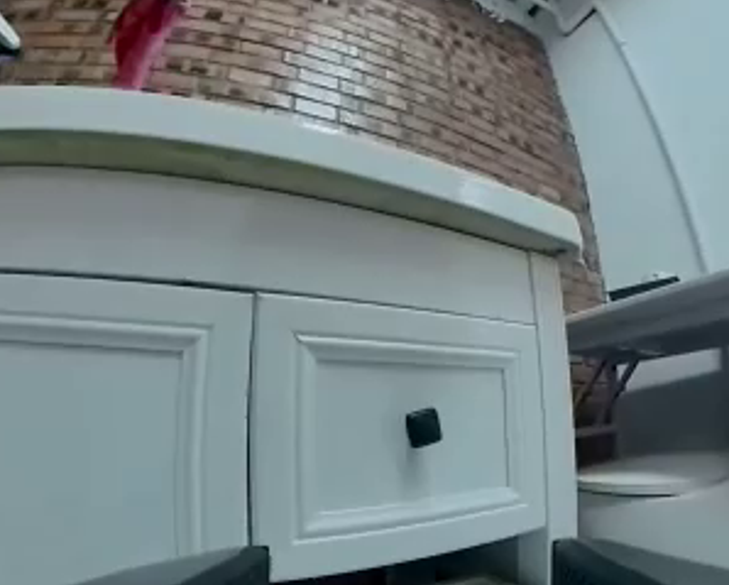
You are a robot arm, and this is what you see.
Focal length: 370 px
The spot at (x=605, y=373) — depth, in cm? 90.8 cm.
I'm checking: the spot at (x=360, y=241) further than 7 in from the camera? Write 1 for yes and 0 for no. 1
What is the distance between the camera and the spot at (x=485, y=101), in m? 1.240 m.
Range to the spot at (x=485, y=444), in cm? 31.5 cm.
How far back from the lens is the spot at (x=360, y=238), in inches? 13.4 in.
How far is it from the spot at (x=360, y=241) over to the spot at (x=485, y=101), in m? 1.188 m.
